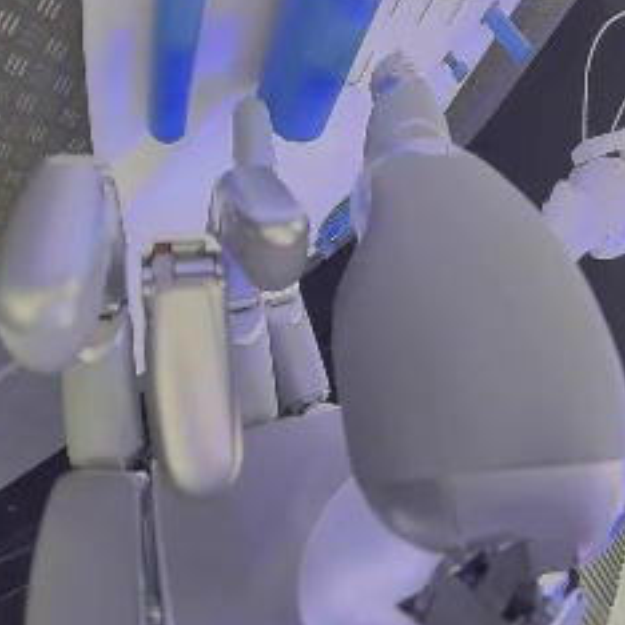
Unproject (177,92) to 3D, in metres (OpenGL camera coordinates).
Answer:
(-0.042, 0.052, -0.097)

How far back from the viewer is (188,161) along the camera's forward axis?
153 millimetres

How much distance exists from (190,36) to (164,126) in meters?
0.030

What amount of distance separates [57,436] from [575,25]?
1021 millimetres

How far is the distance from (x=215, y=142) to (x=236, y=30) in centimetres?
5.0

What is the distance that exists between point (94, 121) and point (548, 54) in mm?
871

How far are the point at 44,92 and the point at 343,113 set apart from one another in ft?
0.555

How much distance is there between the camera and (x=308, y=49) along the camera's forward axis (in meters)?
0.102

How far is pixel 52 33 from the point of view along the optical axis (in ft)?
0.242

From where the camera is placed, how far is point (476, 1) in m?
0.202

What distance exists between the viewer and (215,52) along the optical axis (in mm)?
113

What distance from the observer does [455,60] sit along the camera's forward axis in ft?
0.749

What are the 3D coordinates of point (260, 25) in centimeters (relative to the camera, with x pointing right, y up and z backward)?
(-2.1, 8.4, -11.5)

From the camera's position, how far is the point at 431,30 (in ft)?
0.519

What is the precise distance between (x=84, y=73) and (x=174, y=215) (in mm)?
88

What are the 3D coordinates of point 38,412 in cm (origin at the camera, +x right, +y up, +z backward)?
(-22.1, -7.8, -25.3)

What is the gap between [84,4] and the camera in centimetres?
7.2

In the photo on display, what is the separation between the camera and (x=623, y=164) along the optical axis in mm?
272
